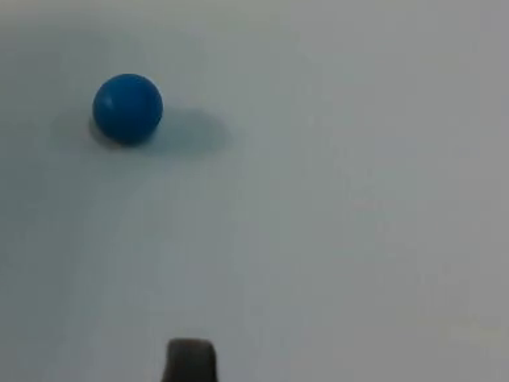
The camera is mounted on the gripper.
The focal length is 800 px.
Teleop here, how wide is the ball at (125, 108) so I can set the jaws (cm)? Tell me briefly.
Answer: The real-world width of the ball at (125, 108) is close to 4.4 centimeters.
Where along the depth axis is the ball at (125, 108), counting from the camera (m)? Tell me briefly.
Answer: The distance from the camera to the ball at (125, 108) is 0.489 meters.
